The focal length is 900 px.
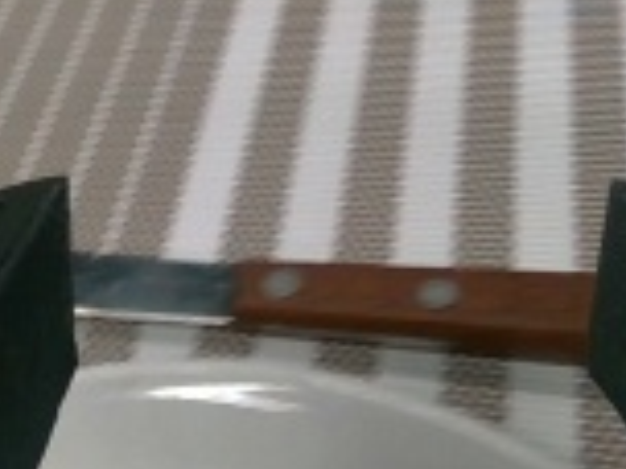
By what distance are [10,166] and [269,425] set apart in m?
0.094

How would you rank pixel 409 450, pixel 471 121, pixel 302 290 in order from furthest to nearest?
pixel 471 121
pixel 302 290
pixel 409 450

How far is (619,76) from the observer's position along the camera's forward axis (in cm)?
19.9

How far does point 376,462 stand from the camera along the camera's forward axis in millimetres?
141

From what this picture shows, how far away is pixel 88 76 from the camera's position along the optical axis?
0.698 feet

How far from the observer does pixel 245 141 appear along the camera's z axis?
19.7 cm

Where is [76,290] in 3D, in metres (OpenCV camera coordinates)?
(-0.047, 0.011, 0.175)

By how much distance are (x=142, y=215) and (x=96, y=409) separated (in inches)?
2.06

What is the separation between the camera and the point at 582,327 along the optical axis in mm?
156

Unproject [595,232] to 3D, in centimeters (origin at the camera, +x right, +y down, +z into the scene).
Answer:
(5.4, -0.1, 17.7)

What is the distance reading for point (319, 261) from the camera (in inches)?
7.02

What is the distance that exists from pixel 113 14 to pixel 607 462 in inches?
6.08

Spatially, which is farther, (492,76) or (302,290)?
(492,76)

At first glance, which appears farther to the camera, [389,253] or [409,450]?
[389,253]

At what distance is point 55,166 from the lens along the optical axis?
19.7 cm

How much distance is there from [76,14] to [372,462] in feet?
0.471

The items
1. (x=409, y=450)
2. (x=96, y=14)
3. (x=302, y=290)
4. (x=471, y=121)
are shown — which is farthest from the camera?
(x=96, y=14)

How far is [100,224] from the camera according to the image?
18.8cm

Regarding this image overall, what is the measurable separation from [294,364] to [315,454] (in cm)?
2.5

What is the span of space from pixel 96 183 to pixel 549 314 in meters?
0.098

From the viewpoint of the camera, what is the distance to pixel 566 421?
0.514 feet

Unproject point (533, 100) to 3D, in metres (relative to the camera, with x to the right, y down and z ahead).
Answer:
(0.048, -0.029, 0.197)

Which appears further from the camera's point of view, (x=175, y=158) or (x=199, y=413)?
(x=175, y=158)
